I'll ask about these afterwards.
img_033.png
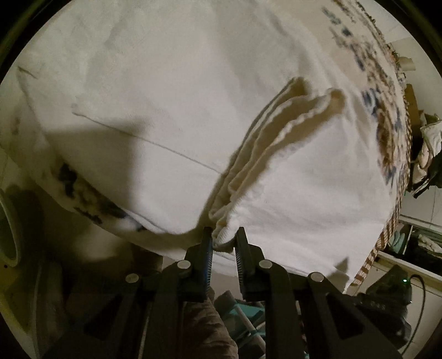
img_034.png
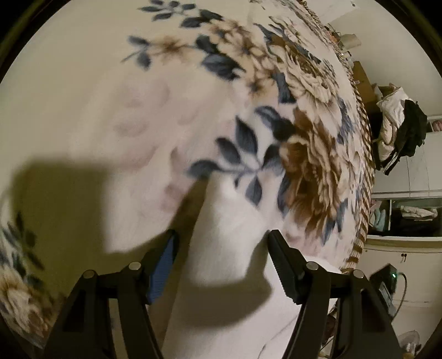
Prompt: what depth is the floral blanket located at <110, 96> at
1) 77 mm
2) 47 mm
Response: 1

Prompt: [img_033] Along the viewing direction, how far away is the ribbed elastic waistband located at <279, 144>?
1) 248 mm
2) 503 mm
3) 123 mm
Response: 3

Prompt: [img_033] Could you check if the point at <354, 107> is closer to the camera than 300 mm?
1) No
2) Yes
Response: 2

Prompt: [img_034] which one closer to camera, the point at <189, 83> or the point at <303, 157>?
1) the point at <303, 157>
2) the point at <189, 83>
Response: 2

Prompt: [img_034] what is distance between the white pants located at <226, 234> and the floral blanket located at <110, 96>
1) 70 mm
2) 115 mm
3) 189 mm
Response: 2

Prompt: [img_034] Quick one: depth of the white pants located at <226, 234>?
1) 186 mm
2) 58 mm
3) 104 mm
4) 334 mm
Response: 3

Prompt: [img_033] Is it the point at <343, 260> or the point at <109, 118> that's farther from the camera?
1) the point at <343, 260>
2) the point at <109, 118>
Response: 1

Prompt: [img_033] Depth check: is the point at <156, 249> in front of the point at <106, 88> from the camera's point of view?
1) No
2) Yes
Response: 1

